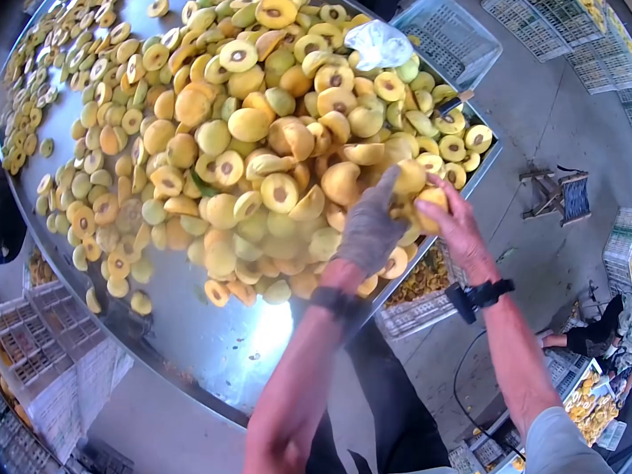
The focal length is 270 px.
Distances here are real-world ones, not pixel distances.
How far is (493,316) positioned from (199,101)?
624 millimetres

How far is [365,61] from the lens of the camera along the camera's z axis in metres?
0.406

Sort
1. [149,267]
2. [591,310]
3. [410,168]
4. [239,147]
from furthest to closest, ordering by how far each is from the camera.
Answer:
[591,310], [149,267], [239,147], [410,168]

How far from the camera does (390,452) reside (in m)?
0.430

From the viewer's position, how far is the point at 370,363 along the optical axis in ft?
1.959

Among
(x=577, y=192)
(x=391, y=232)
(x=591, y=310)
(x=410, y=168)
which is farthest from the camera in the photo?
(x=591, y=310)

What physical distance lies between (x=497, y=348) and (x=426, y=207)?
9.46 inches

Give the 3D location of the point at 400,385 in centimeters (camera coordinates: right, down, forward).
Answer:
(18.4, 33.9, 52.5)

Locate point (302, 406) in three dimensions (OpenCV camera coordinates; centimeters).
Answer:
(-2.1, 18.8, 25.9)

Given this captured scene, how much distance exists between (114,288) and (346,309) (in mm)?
639

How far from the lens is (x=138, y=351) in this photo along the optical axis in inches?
24.77

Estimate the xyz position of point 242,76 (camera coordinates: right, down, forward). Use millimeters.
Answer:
(-158, -319, 461)

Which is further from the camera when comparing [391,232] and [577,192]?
[577,192]

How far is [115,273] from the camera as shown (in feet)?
1.839

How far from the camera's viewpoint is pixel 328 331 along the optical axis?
0.964ft

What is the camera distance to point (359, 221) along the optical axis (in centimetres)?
34.3

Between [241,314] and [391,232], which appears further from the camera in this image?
[241,314]

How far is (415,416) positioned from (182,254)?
63.7 cm

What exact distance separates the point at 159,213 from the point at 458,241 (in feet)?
1.923

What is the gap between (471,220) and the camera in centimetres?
35.8

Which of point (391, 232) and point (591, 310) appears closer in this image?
point (391, 232)

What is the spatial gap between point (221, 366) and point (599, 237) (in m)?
2.267

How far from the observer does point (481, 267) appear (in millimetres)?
334
